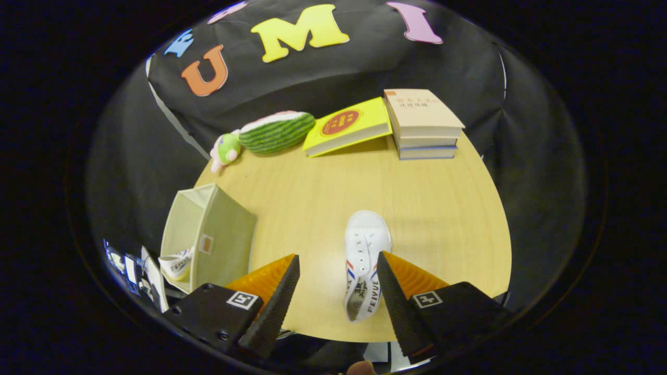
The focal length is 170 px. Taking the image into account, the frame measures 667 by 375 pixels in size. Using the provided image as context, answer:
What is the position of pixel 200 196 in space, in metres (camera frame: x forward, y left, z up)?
(0.327, 0.347, -0.005)

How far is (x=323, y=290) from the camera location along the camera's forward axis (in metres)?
0.29

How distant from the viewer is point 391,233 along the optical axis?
333 millimetres

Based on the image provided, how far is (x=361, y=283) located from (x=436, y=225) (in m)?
0.21

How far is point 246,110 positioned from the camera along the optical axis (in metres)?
0.68

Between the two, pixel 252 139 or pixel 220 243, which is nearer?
pixel 220 243

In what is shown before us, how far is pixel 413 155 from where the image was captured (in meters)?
0.44

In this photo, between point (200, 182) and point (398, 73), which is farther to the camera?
point (200, 182)

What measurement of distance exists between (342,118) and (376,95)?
0.28 m

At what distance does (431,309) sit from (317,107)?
81.3 cm

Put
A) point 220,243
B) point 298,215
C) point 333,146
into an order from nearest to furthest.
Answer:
point 220,243 → point 298,215 → point 333,146

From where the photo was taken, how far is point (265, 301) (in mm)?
72

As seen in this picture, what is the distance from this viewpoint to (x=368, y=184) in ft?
1.41

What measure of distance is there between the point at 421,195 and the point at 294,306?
1.336 ft

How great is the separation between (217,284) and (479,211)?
61.0 centimetres

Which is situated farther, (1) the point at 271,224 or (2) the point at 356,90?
(2) the point at 356,90

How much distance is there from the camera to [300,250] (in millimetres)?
353

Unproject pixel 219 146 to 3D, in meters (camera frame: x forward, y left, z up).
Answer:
(0.560, 0.497, 0.227)

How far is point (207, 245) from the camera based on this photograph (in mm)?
246

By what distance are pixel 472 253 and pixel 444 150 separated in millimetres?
317

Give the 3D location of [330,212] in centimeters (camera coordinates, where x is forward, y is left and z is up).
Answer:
(39.8, 2.1, -5.0)

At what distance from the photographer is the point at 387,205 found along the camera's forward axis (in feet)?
1.23

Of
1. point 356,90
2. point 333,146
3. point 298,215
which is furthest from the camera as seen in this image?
point 356,90
